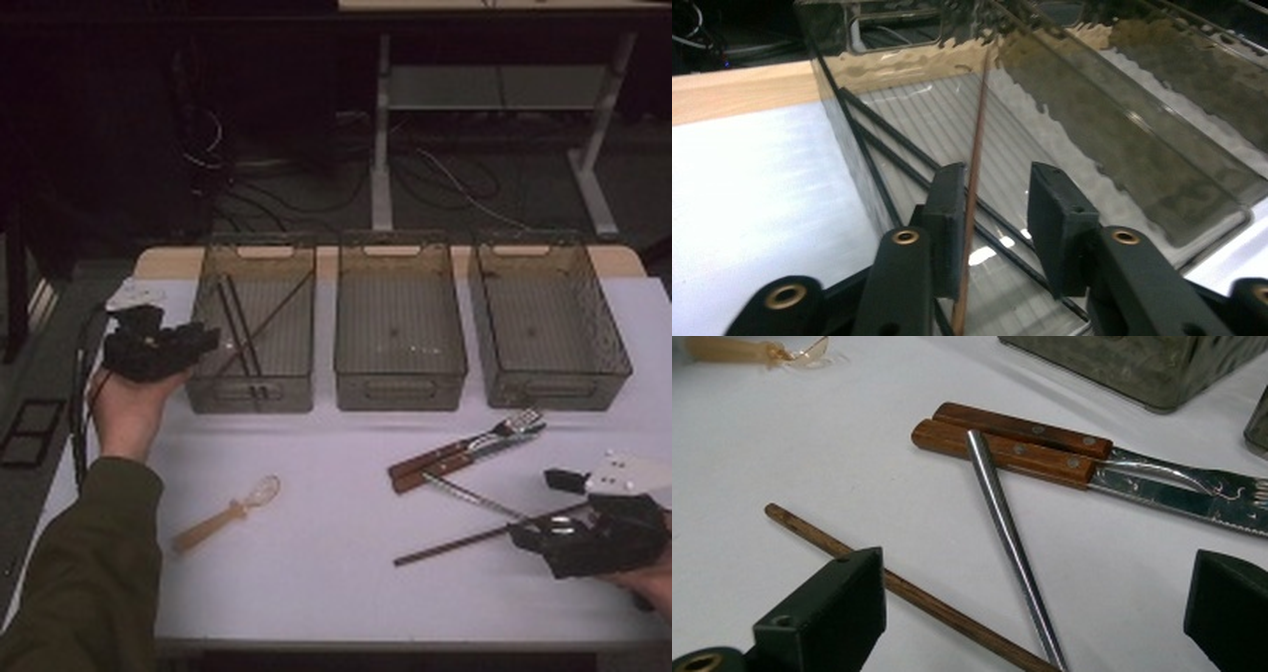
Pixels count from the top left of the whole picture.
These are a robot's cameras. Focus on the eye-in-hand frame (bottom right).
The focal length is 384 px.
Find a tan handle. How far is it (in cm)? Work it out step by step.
Pixel: (756, 350)
Endpoints: (684, 346), (784, 353)
Span in the image = sqrt((784 - 684)^2 + (353 - 346)^2) = 100 px
True span ≈ 8.0 cm
Depth = focal length * true span / span in the image = 384 * 8.0 / 100 = 30.7 cm
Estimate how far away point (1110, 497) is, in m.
0.173
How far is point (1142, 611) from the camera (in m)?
0.137
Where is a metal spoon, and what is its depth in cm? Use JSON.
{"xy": [1012, 539], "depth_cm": 16.0}
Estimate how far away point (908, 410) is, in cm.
23.6
